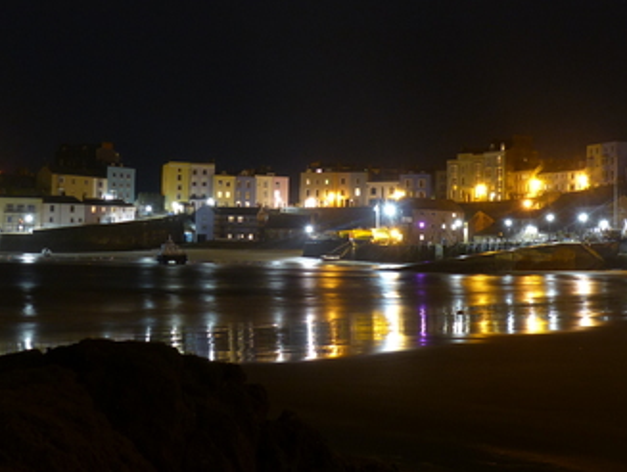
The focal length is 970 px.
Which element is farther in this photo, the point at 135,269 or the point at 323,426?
the point at 135,269

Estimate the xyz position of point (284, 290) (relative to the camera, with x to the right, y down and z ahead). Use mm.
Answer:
(-1121, 2122, 37863)

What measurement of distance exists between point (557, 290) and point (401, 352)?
73.8ft

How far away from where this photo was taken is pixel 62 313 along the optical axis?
25766mm

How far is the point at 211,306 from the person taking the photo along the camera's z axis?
29.2 m

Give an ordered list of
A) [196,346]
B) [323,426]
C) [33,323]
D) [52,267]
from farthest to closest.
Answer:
[52,267]
[33,323]
[196,346]
[323,426]

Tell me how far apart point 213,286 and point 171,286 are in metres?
1.77

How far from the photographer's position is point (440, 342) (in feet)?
57.8

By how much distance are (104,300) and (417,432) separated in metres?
23.9

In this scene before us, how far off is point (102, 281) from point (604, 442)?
1543 inches

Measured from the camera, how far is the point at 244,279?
49061 mm

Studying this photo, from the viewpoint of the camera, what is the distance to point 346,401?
11091 mm

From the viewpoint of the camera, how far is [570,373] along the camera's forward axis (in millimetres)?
13337

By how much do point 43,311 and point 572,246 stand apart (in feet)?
151

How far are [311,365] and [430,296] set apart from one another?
19680 millimetres

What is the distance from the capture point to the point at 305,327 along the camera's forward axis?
21.7 m

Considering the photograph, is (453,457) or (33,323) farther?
(33,323)

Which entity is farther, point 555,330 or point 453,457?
point 555,330

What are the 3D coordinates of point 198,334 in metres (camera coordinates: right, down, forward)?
(-2.36, 2.03, 20.00)

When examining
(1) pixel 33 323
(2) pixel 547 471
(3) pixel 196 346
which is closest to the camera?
(2) pixel 547 471

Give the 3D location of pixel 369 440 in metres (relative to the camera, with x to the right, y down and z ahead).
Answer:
(0.51, 1.88, 9.03)

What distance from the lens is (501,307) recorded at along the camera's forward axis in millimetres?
27411

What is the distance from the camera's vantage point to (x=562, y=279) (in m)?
48.5
